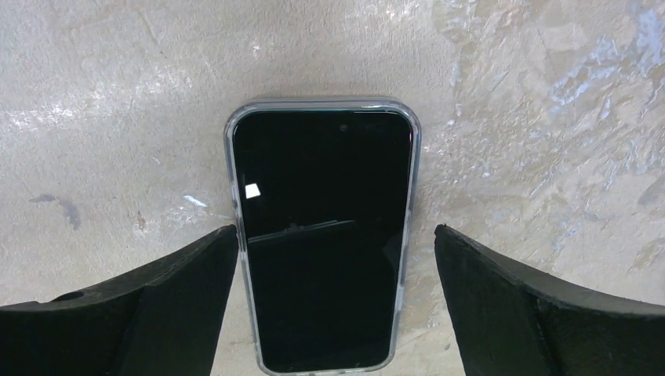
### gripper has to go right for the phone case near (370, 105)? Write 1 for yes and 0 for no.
1

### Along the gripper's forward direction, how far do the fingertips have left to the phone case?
34 mm

